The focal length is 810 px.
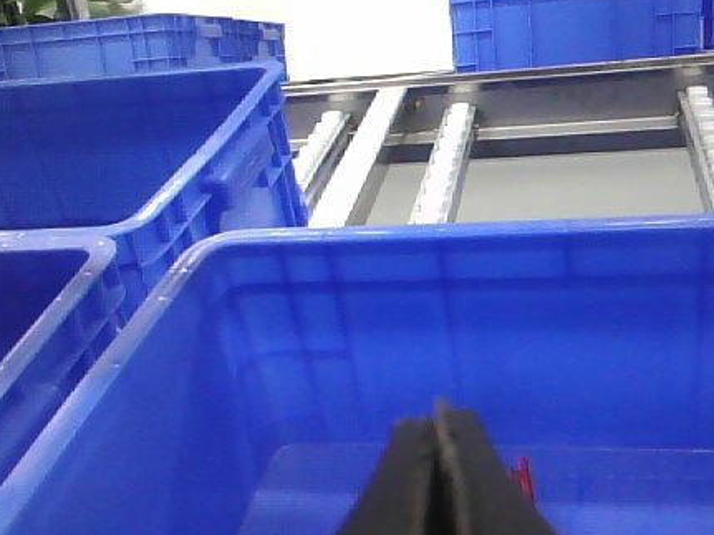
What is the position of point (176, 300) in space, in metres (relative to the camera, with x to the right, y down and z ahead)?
(-0.096, 0.018, 0.444)

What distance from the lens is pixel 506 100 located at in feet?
3.572

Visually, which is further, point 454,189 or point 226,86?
point 454,189

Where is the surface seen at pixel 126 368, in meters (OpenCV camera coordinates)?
(-0.108, 0.048, 0.398)

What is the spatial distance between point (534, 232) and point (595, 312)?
0.199 feet

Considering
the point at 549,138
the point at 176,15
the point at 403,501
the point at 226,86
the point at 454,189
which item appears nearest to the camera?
the point at 403,501

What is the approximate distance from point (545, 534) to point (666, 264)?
373mm

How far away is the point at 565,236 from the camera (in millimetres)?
427

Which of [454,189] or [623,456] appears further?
[454,189]

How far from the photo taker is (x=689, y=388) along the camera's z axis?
0.463 m

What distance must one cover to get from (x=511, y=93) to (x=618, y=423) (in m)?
0.683

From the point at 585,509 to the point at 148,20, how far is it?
1.399 metres

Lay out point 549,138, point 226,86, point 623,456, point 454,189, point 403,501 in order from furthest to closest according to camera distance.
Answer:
point 549,138 → point 454,189 → point 226,86 → point 623,456 → point 403,501

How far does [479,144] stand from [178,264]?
0.687 m

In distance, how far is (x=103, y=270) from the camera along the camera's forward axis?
0.480 meters

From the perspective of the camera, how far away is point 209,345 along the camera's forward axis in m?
0.474

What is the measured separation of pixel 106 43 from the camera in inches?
64.84

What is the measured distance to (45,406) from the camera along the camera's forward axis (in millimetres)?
421

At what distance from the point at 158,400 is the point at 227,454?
88 millimetres

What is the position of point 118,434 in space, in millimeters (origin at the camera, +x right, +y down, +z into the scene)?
(-109, 76, 387)

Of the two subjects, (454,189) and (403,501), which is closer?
(403,501)

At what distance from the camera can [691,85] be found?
40.64 inches

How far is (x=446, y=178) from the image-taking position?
2.950 feet
